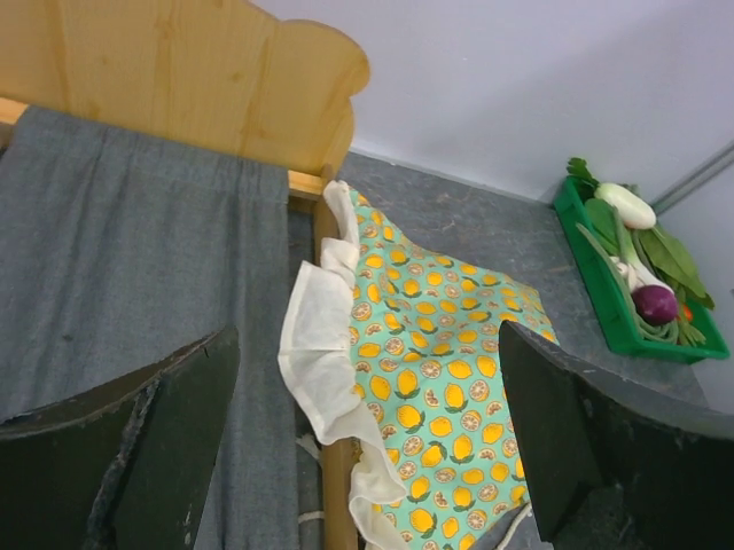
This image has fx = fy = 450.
Q1. What's the z-distance of point column 622, row 227 from the camera?
(1) 56.1cm
(2) 85.1cm
A1. (2) 85.1cm

Q2. How far is point column 689, row 68 away from point column 540, row 45?
(1) 58.4cm
(2) 26.6cm
A2. (2) 26.6cm

Q3. Point column 704, row 269 from point column 124, row 383, distance?
(1) 67.2cm
(2) 106.1cm
A3. (2) 106.1cm

Q4. In this picture, how far from the camera is point column 632, row 472?
(1) 7.3cm
(2) 2.0cm
(3) 13.9cm
(4) 3.8cm
A4. (1) 7.3cm

Q5. Let me know the depth of point column 704, row 269.
(1) 88.3cm
(2) 60.3cm
A5. (1) 88.3cm

Q6. the depth at point column 29, row 201?
(1) 41.0cm
(2) 190.5cm
(3) 68.4cm
(4) 114.2cm
A6. (1) 41.0cm

Q7. What's the length of the vector from point column 29, row 201 to point column 632, row 472?
(1) 50.4cm
(2) 27.6cm
A7. (1) 50.4cm

Q8. So how far away from us is point column 689, row 68 in this picture?
(1) 45.6cm
(2) 113.4cm
(3) 71.9cm
A8. (3) 71.9cm

